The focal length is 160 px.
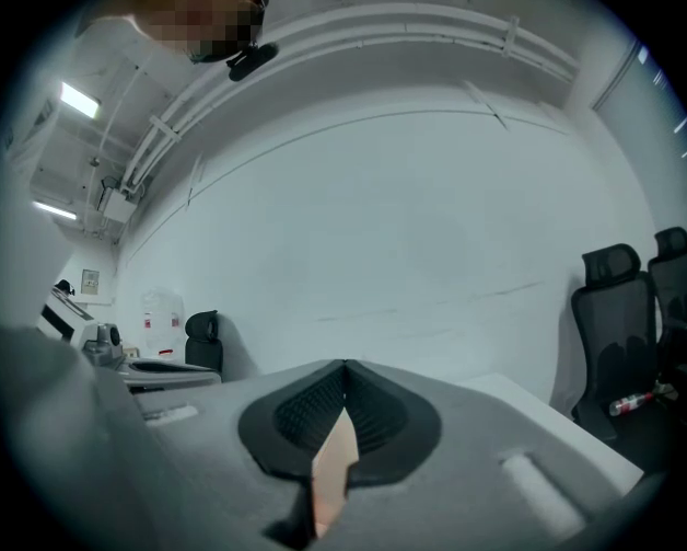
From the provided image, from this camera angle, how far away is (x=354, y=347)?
62.0 centimetres

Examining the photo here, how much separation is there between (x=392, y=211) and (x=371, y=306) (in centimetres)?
40.7

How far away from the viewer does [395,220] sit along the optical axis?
2.155ft

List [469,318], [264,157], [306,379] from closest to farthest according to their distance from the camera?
1. [306,379]
2. [469,318]
3. [264,157]

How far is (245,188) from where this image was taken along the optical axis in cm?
91.8

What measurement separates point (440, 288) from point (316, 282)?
19.75 inches

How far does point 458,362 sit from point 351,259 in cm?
59.4

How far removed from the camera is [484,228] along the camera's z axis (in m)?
0.558

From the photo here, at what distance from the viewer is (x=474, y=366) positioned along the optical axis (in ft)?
1.608

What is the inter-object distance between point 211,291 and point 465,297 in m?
1.320

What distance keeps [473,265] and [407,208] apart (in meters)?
0.359

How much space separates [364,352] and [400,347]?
140mm

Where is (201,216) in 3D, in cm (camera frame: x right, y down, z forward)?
(-110.8, -46.1, 101.8)

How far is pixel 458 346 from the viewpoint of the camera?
0.522 m

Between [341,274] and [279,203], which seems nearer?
[341,274]

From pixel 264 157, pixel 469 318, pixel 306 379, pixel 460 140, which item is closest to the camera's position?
pixel 306 379

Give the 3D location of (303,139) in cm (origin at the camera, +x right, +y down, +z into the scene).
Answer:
(-26.0, -87.6, 87.2)

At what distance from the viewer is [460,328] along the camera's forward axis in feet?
1.748

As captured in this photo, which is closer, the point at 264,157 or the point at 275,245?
the point at 275,245

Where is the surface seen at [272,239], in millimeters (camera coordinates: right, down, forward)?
(-358, -183, 789)

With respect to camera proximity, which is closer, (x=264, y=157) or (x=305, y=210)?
(x=305, y=210)

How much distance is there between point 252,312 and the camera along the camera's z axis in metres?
0.759

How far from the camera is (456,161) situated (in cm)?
62.3
